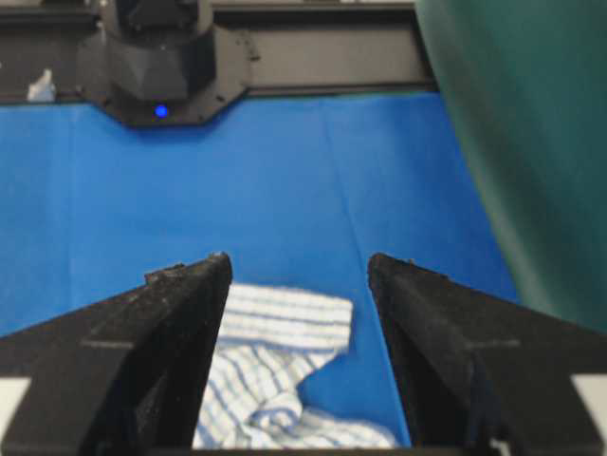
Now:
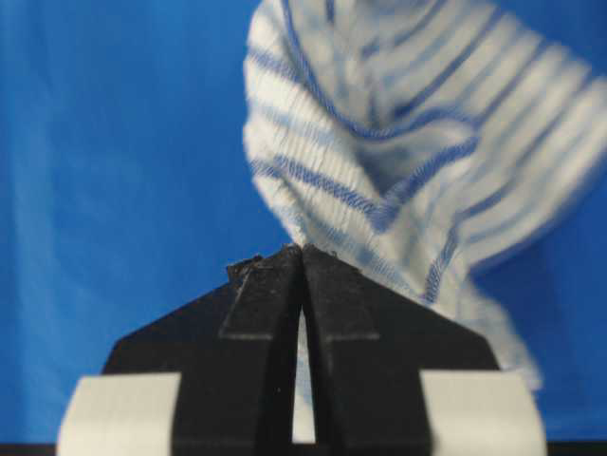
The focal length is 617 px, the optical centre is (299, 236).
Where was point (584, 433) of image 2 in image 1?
out of view
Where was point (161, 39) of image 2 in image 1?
hidden
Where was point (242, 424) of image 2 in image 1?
on the gripper
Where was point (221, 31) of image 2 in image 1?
hidden
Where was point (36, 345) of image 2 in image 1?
out of view
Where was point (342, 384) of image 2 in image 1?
on the gripper
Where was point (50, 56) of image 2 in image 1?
hidden
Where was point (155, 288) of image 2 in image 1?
out of view
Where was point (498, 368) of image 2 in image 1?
on the gripper
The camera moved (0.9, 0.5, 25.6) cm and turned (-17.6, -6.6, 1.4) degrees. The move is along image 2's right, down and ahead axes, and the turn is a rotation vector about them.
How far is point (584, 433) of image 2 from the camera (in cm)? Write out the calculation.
Same point in image 1: out of view, so can't triangulate
Depth by eye ~ 25.5 cm
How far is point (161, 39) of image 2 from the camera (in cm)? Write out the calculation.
Same point in image 1: hidden, so can't triangulate
Depth by eye ~ 29.7 cm
